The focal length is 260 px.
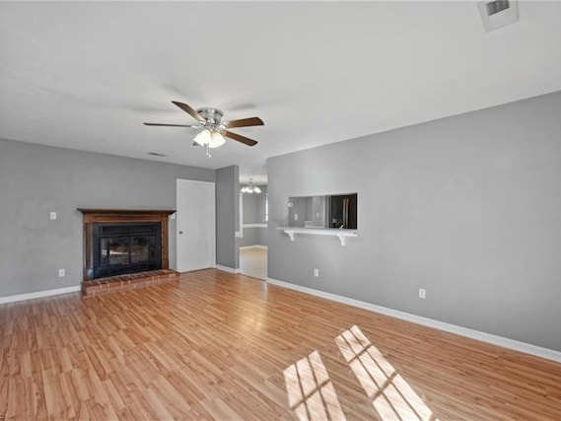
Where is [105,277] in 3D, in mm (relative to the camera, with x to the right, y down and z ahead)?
(-3273, 1259, 4976)

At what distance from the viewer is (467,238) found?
9.69ft

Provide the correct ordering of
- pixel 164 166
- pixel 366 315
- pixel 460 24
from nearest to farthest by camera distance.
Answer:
pixel 460 24
pixel 366 315
pixel 164 166

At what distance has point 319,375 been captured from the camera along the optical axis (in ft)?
7.41

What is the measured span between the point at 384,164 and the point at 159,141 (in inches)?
135

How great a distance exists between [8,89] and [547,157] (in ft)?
16.8

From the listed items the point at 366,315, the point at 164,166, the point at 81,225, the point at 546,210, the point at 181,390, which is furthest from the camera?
the point at 164,166

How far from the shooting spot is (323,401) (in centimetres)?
194

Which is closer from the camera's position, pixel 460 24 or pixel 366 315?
pixel 460 24

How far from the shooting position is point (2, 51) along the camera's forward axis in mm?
1883

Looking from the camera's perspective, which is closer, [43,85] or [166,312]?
[43,85]

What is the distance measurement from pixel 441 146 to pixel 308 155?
206 centimetres

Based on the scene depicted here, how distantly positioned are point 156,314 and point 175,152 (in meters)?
2.82

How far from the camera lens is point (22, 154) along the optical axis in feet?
14.0

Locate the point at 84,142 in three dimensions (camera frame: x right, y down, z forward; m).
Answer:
(-3.15, -1.09, 4.26)

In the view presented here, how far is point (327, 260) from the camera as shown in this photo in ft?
14.0

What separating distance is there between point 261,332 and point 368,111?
2.82 m

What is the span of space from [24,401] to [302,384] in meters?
2.07

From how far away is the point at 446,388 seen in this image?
207cm

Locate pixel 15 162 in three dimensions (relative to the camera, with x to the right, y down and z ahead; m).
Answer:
(-4.18, -0.76, 4.20)

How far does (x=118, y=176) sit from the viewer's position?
5.22 meters

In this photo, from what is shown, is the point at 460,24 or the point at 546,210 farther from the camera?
the point at 546,210

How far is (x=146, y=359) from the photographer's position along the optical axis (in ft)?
8.24
